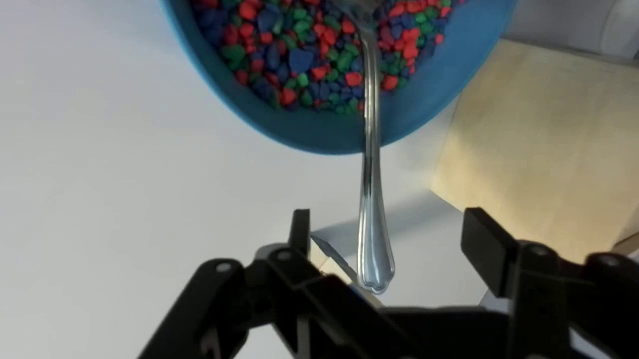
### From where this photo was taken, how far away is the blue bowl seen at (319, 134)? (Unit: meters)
0.175 meters

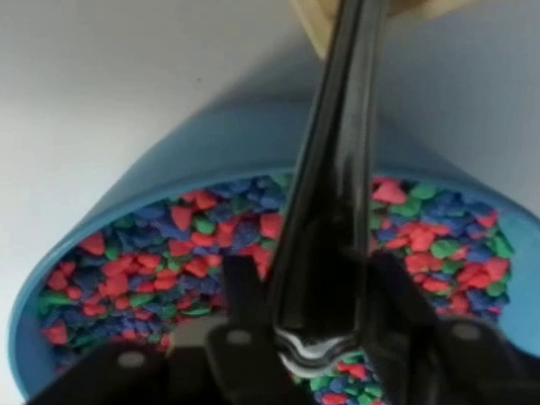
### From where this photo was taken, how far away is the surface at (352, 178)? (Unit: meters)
0.157 meters

